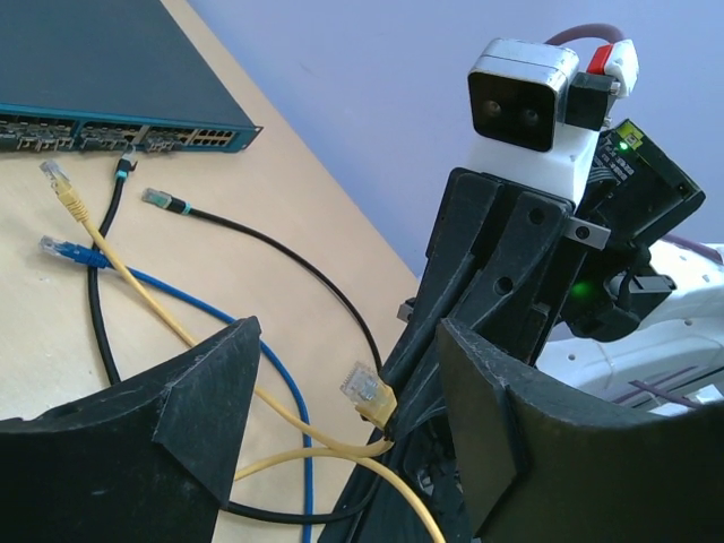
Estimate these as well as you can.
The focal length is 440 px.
Euclidean the spot at [241, 42]–the spot at [123, 260] (centimetres) = 57.0
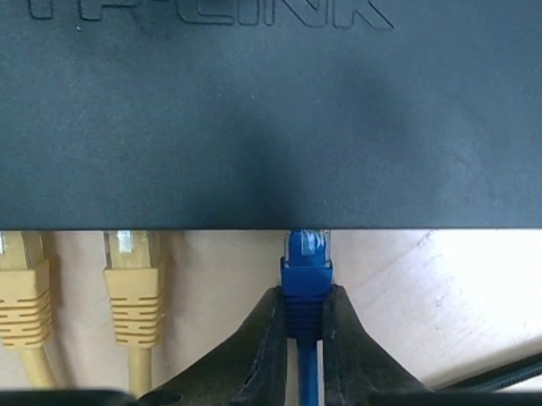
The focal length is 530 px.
Euclidean the spot at [460, 308]–the spot at [187, 52] (centimetres) = 10.4
